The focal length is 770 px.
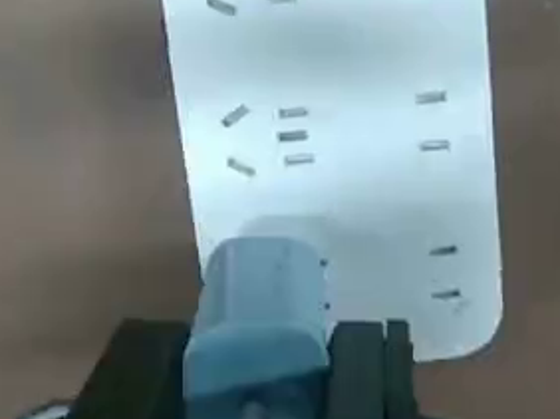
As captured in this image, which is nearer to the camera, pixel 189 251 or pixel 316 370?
pixel 316 370

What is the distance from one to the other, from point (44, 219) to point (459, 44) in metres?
0.129

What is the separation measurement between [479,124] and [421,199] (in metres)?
0.025

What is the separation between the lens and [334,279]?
0.210m

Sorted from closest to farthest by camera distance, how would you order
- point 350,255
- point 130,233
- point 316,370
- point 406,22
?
point 316,370 < point 406,22 < point 350,255 < point 130,233

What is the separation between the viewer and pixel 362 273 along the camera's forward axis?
209mm

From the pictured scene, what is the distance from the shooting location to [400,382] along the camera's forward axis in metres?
0.127

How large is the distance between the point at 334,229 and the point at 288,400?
0.077 m

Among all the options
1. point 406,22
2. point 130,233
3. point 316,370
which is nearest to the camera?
point 316,370

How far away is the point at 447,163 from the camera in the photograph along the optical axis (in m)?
0.198

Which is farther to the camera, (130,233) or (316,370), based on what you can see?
(130,233)

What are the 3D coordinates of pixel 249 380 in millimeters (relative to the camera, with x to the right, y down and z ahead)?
(-5, 28, 134)

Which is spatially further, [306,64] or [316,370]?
[306,64]

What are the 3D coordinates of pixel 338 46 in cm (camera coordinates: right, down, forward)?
(1.5, -4.1, 19.0)

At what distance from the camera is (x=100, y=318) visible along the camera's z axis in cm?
23.9

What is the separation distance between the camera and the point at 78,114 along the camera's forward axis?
0.218m

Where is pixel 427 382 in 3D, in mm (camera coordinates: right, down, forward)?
(46, 53, 243)

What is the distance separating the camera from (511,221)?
8.87 inches

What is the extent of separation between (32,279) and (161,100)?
2.67 inches

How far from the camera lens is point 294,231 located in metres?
0.206

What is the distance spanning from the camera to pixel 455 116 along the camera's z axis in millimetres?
194

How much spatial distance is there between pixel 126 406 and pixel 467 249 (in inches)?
4.56

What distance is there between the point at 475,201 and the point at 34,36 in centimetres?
12.8
